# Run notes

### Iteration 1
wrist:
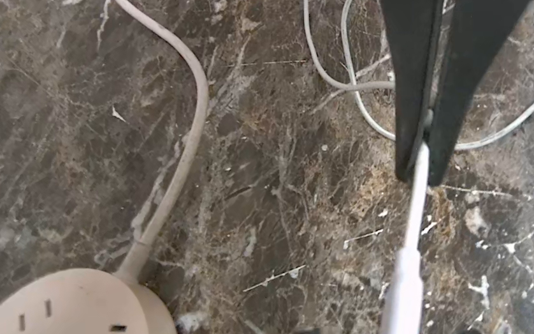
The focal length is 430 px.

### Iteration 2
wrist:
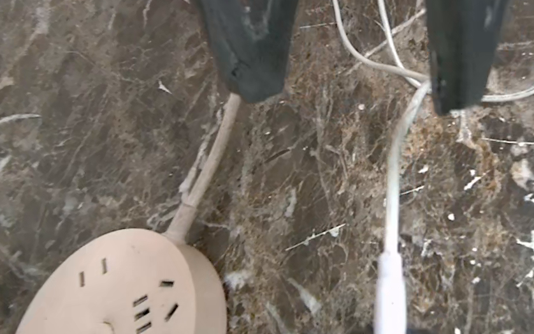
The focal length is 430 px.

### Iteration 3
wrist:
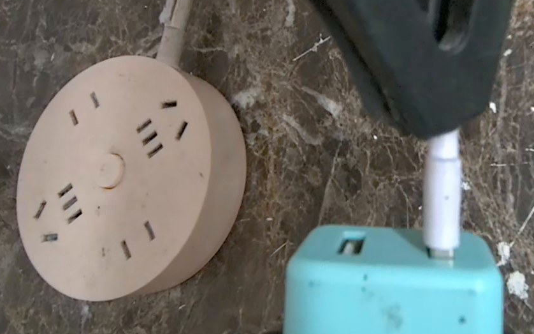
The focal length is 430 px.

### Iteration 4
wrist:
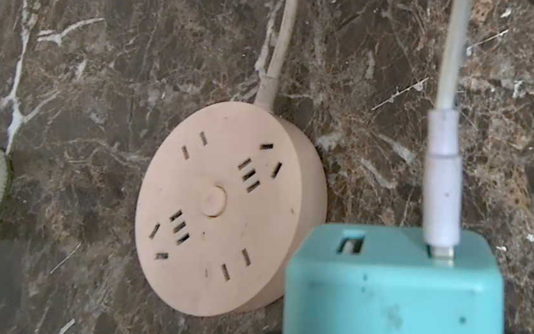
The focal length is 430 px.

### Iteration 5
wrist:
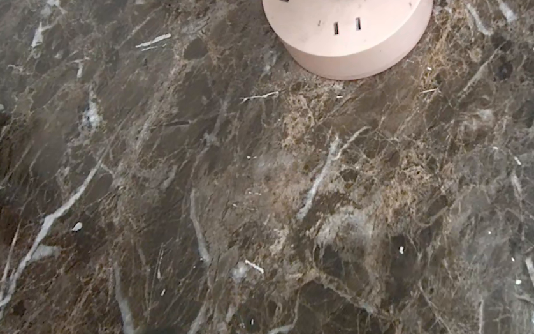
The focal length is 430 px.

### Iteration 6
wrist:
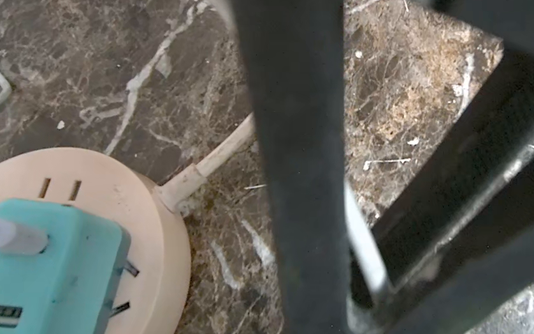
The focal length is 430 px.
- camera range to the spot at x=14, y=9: 28.3 centimetres.
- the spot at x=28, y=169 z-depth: 21.5 centimetres.
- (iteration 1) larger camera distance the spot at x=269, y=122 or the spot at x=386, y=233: The spot at x=269, y=122.
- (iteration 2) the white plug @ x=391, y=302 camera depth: 9.2 centimetres.
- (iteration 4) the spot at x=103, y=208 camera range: 32.3 centimetres.
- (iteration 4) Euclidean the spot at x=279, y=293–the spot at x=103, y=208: 14.6 centimetres.
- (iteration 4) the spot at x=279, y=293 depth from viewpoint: 23.3 centimetres.
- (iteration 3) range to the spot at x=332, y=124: 20.1 centimetres.
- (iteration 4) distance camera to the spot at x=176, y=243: 24.6 centimetres.
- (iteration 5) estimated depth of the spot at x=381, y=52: 22.4 centimetres.
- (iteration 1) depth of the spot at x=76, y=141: 34.4 centimetres.
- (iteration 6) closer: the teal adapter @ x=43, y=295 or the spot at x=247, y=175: The teal adapter @ x=43, y=295.
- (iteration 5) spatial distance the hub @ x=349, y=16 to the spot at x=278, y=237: 12.0 centimetres.
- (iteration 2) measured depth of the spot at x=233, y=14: 10.3 centimetres.
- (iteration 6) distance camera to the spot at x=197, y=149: 23.5 centimetres.
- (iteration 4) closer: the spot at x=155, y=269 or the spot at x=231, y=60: The spot at x=155, y=269.
